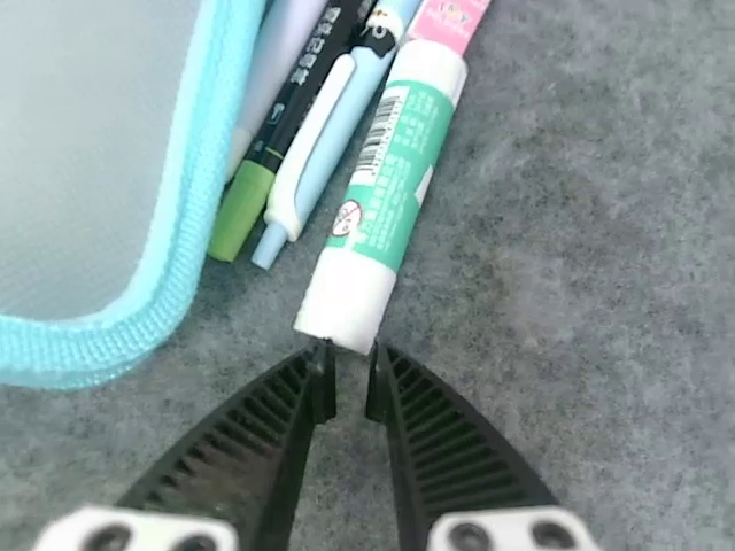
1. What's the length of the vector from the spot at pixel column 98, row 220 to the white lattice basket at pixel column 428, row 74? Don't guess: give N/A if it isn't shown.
N/A
2. Let me check the distance from the glue stick at pixel column 385, row 195 to the spot at pixel column 416, row 295. Don't guess: give N/A if it isn't shown.
Just about 0.029 m.
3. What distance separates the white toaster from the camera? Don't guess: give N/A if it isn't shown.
N/A
